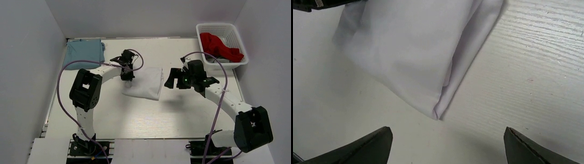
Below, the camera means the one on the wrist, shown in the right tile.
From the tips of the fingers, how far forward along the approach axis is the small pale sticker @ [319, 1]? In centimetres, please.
Around 15.3 cm
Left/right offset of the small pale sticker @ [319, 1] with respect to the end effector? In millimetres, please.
145 mm to the left
